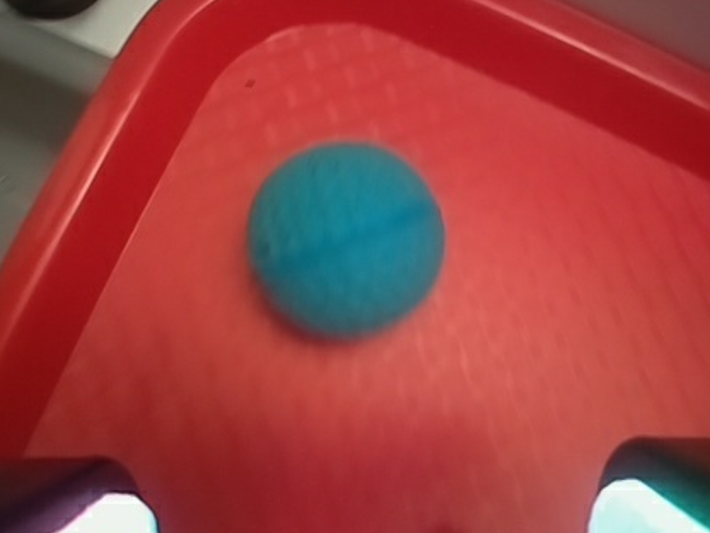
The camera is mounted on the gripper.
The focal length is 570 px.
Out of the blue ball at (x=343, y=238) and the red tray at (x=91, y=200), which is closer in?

the blue ball

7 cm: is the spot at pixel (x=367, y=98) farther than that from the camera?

yes

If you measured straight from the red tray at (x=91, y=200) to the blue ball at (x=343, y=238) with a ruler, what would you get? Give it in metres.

0.062 m

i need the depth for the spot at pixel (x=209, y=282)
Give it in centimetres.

13.5 cm

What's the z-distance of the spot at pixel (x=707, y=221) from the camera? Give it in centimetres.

14.6 cm

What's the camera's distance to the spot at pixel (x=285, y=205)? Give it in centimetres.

10.6 cm

